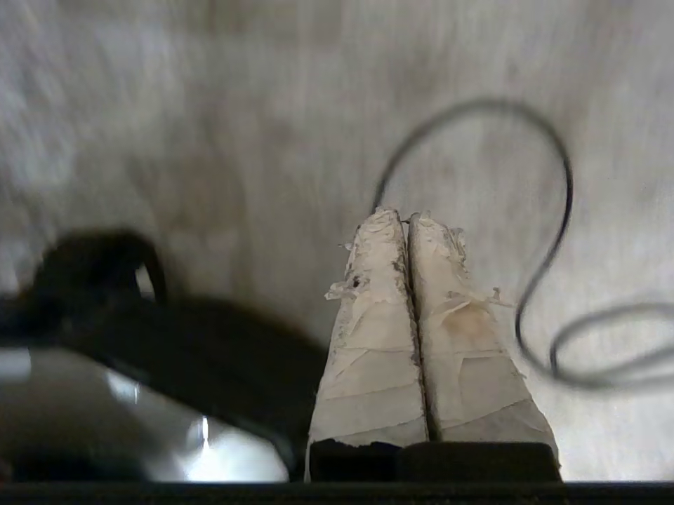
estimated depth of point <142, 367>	30.5 centimeters
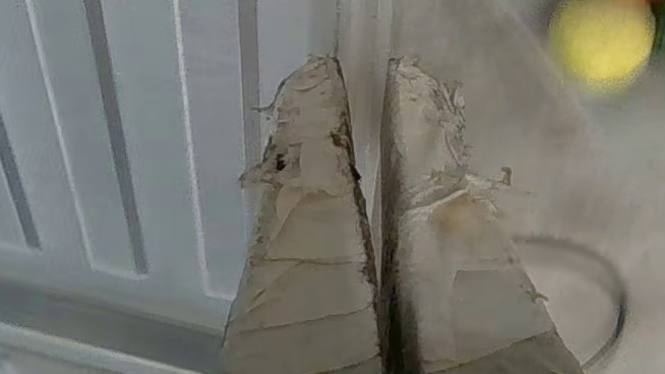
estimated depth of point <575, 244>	60.2 centimeters
